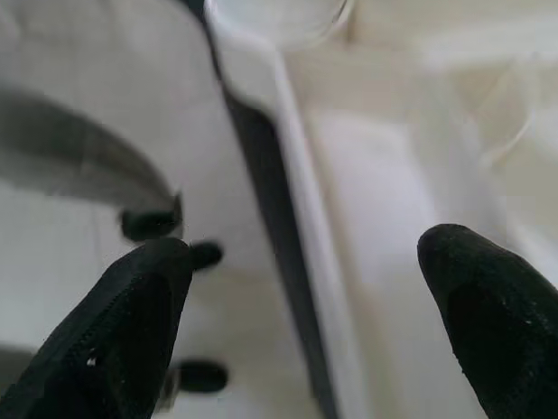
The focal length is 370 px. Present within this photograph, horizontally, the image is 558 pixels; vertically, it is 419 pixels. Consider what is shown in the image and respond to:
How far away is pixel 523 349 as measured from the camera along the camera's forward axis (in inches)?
2.53

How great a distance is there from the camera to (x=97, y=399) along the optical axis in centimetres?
6.3

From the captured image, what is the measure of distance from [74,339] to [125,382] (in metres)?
0.013

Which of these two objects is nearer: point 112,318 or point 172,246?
point 112,318

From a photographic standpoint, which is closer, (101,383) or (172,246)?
(101,383)

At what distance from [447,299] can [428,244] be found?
0.014 metres

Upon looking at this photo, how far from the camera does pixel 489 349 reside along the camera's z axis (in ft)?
0.242

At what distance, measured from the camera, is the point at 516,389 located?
0.067 meters

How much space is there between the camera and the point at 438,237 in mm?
90

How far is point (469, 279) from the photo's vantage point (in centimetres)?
7.8

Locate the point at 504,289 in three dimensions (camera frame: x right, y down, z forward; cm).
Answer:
(4.2, 1.5, 6.9)

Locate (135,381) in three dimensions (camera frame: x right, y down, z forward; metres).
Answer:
(-0.027, 0.033, 0.069)

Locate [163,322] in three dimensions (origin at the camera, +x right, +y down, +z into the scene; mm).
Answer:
(-25, 25, 80)

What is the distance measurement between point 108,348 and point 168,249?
2.9 cm

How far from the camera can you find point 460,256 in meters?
0.082

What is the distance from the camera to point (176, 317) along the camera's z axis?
8.8 cm

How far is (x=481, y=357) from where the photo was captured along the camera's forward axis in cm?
7.5

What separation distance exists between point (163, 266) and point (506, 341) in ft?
0.231

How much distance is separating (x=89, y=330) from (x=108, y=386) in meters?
0.011

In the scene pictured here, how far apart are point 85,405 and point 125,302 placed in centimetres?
1.7
